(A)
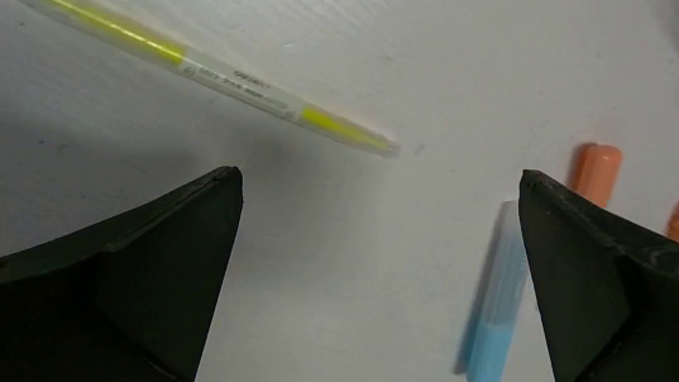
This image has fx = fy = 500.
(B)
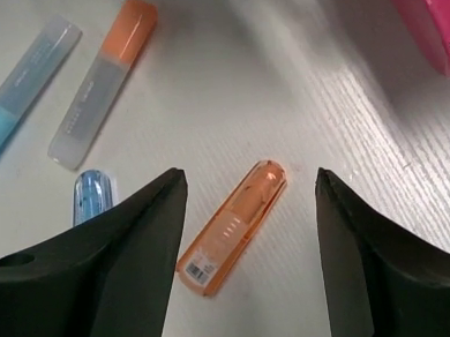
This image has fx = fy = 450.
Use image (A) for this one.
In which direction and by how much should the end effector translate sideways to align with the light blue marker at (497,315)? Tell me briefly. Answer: Approximately 64 mm right.
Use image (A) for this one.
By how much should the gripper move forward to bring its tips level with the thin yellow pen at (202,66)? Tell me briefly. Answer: Approximately 47 mm.
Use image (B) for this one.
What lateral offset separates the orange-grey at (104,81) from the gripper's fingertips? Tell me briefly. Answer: Just about 101 mm left.
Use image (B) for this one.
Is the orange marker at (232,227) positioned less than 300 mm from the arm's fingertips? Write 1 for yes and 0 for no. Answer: 1
